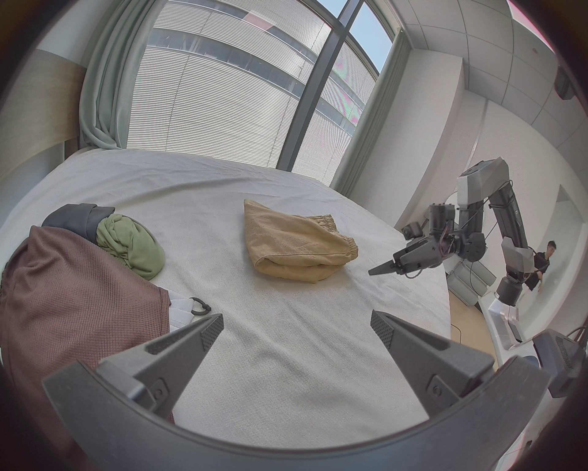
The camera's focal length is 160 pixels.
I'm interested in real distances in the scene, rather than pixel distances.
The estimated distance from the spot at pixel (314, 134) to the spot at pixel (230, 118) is 0.828 meters.
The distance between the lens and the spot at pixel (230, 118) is 0.959 meters.
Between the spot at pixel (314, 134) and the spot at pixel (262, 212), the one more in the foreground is the spot at pixel (262, 212).
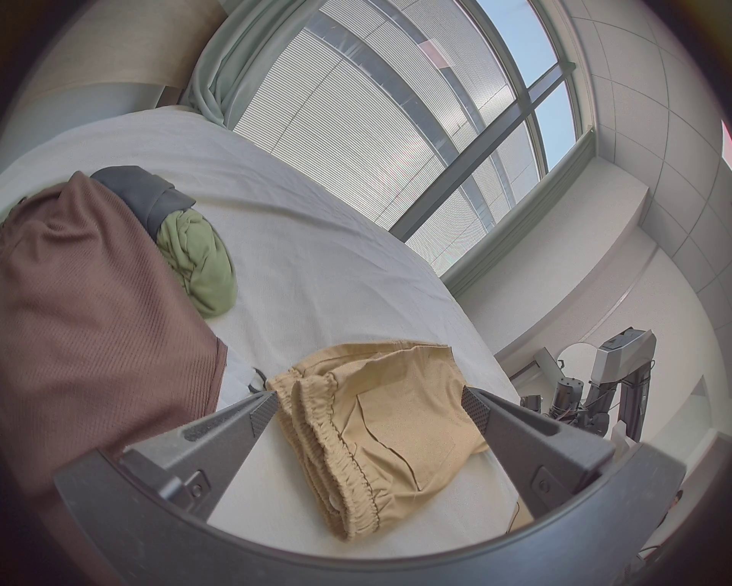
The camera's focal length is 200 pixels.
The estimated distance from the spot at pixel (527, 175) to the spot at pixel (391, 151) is 1.434 meters.
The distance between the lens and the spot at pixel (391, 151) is 1.080 meters.
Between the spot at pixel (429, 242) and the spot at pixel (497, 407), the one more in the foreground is the spot at pixel (497, 407).
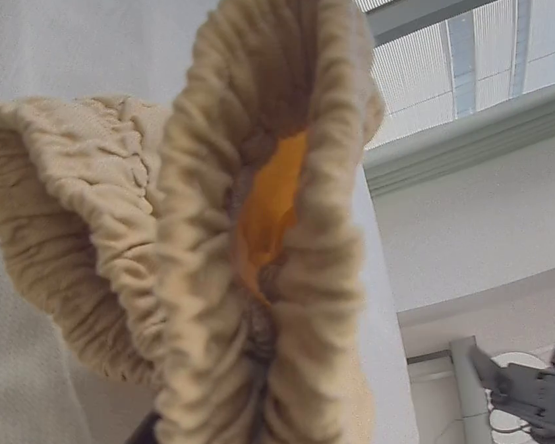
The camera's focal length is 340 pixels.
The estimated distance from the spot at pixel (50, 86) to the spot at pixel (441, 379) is 2.841 meters.
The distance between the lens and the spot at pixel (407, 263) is 2.071 meters.
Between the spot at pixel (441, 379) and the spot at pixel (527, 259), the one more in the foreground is the spot at pixel (527, 259).
